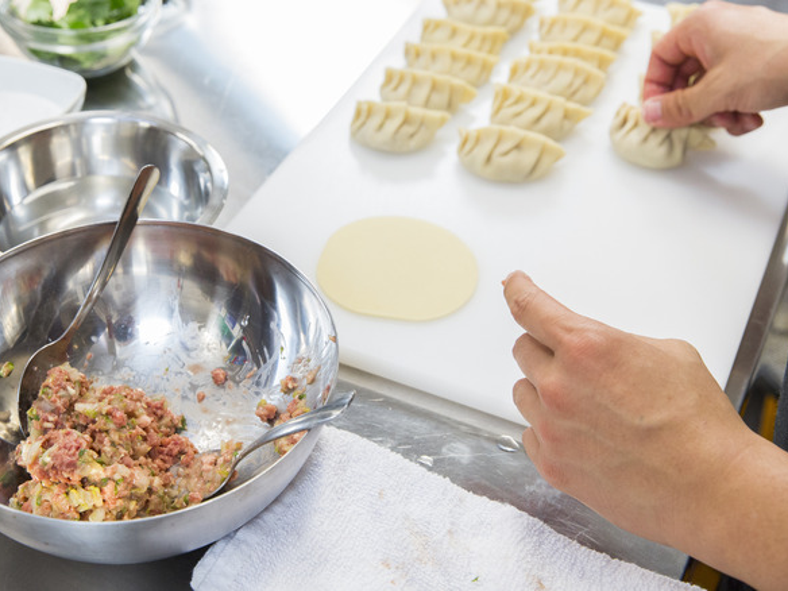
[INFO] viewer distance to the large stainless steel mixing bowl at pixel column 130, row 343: 69 cm.
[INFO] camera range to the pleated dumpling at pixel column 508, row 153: 83 cm.
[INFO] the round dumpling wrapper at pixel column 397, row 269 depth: 76 cm.
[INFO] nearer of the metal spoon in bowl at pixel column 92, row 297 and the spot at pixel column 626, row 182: The metal spoon in bowl at pixel column 92, row 297.
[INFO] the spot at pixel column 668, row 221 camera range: 81 cm.
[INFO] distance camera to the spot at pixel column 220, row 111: 91 cm.
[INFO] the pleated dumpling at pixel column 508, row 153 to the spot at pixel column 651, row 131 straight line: 10 cm.
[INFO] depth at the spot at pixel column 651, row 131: 84 cm.
